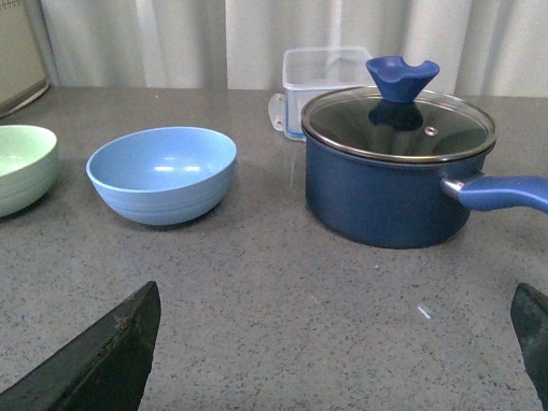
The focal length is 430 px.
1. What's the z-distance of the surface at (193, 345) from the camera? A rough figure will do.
about 285 millimeters
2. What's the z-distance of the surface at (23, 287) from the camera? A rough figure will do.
about 337 millimeters
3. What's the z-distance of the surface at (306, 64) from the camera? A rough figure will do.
about 714 millimeters
